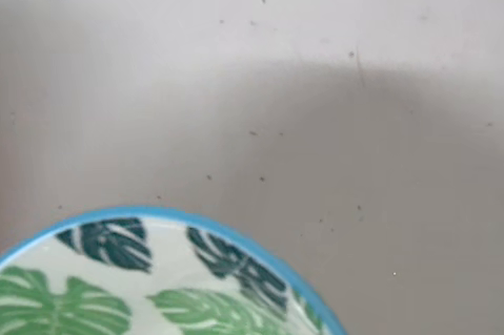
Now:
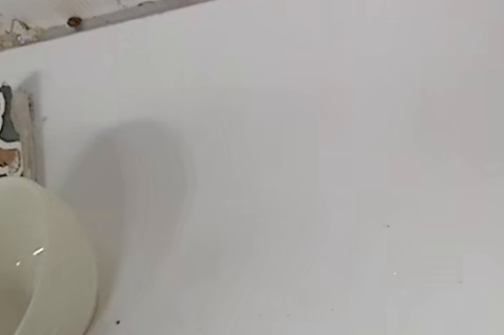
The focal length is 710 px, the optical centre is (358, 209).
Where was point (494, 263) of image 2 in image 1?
out of view
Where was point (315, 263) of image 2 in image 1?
out of view
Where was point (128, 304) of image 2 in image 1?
out of view
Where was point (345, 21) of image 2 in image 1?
out of view
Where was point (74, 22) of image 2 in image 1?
out of view
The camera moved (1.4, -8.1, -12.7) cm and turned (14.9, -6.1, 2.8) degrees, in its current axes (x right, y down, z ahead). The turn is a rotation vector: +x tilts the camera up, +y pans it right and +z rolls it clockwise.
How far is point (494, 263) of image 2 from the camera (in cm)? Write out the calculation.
Same point in image 1: out of view, so can't triangulate
Depth ≈ 31.5 cm
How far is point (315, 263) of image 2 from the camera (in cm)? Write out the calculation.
Same point in image 1: out of view, so can't triangulate
Depth ≈ 36.3 cm
